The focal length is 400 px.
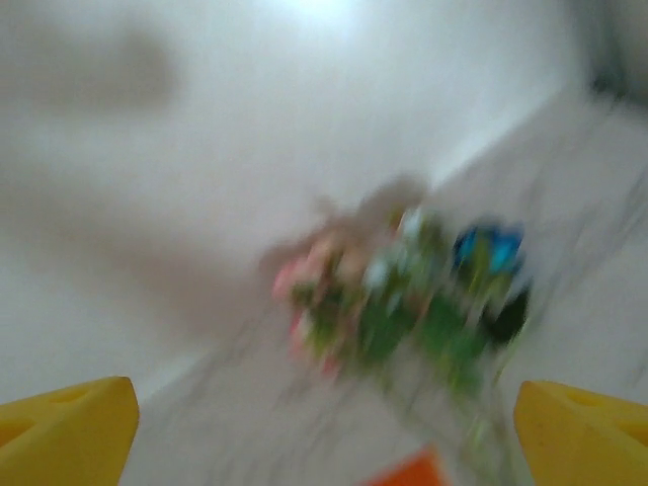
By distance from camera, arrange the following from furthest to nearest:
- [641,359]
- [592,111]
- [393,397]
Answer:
[592,111], [393,397], [641,359]

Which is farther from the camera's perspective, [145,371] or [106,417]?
[145,371]

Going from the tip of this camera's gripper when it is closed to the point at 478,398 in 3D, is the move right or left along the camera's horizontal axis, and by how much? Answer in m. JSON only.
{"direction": "right", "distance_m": 0.146}

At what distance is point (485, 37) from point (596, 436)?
519 mm

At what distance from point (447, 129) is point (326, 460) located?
43.8 centimetres

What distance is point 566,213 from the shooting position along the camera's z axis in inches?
17.00

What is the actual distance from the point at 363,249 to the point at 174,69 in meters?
0.340

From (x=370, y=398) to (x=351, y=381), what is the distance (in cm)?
3.5

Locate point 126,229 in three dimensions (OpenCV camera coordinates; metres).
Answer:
(-0.259, -0.022, 0.519)

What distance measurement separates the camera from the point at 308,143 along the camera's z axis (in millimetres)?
505

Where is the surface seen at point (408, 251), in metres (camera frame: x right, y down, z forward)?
(0.107, 0.007, 0.502)

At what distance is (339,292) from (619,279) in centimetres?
31.3

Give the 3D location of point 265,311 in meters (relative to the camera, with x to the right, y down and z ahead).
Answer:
(-0.096, 0.107, 0.659)

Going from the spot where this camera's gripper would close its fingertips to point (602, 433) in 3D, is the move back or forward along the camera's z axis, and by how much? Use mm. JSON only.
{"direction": "back", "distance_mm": 27}

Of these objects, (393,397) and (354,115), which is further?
(354,115)

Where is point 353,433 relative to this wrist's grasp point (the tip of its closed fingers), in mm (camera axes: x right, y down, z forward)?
(32, 170, 342)

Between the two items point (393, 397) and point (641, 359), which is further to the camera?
point (393, 397)

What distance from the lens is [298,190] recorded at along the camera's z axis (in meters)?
0.543

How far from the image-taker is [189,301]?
2.016ft

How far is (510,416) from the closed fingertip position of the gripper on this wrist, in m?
0.328

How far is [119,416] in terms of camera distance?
0.088 meters

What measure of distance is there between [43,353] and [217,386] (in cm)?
27.4

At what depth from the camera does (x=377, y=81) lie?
0.479 metres

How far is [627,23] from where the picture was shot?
43.1 centimetres

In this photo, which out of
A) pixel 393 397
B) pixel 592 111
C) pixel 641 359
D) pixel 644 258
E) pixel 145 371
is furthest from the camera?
pixel 145 371

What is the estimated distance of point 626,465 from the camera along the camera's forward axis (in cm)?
6.1

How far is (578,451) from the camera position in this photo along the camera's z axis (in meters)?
0.072
